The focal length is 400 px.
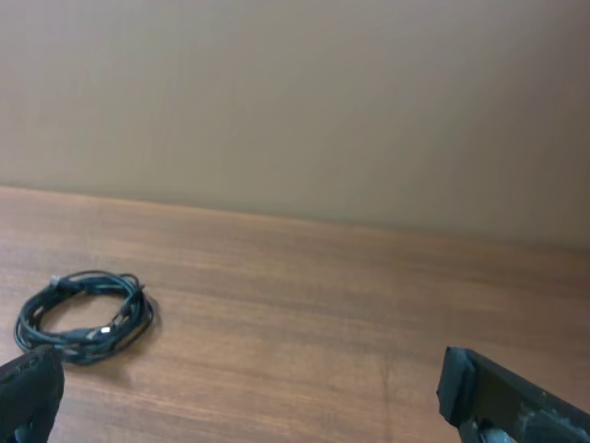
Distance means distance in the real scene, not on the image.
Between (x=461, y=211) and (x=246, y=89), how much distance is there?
0.375 m

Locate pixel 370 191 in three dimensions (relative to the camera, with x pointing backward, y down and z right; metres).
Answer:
(-0.631, -0.047, 0.115)

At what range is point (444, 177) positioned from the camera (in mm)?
616

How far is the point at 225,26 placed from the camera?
21.51 inches

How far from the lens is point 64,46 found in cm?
56.4

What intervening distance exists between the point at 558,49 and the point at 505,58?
62 millimetres

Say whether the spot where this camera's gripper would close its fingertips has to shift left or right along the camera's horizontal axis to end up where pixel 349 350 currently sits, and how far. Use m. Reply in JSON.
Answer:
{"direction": "right", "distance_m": 0.060}

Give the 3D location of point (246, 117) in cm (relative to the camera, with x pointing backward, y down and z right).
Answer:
(-59.5, -15.6, -7.4)

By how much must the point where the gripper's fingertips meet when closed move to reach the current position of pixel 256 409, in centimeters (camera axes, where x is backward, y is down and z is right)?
(-21.2, 11.1, -2.1)

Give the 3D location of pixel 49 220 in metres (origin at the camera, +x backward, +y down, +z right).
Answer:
(-0.549, -0.001, -0.358)

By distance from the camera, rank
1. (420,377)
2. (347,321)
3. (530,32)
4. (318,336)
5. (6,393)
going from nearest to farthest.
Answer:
(6,393)
(420,377)
(318,336)
(347,321)
(530,32)

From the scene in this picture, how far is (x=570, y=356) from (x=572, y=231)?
0.298 meters

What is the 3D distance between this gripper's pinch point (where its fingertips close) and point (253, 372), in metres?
0.265

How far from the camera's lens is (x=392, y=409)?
0.325 meters

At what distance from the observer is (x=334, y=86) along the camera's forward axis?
0.573 m

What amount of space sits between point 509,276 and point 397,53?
1.080 feet

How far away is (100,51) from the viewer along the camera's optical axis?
1.856 ft

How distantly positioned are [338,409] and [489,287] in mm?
289

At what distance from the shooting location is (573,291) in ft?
1.732

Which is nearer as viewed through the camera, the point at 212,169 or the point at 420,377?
the point at 420,377

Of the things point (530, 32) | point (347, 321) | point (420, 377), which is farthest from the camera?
point (530, 32)

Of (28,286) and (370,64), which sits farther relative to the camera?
(370,64)

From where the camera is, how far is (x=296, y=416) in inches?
12.06

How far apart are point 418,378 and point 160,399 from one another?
219 mm

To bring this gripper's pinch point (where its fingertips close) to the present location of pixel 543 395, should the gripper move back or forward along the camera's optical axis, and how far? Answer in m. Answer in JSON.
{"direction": "back", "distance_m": 0.020}

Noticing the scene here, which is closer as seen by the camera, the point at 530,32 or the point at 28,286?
the point at 28,286

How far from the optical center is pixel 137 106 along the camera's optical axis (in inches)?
23.45
